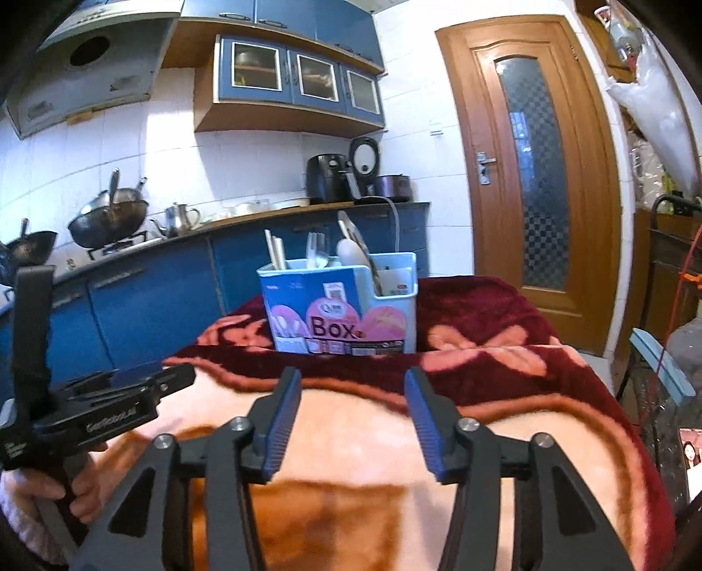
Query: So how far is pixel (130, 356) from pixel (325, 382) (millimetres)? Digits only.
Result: 630
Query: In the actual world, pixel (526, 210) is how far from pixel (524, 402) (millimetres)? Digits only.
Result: 1307
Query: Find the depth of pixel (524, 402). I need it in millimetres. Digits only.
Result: 190
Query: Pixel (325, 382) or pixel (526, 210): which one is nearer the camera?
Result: pixel (325, 382)
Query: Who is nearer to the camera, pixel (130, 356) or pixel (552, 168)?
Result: pixel (130, 356)
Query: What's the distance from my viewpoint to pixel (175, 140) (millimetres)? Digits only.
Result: 874
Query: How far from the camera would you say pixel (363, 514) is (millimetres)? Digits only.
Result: 127
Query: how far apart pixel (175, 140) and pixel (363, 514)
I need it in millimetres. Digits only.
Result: 1425
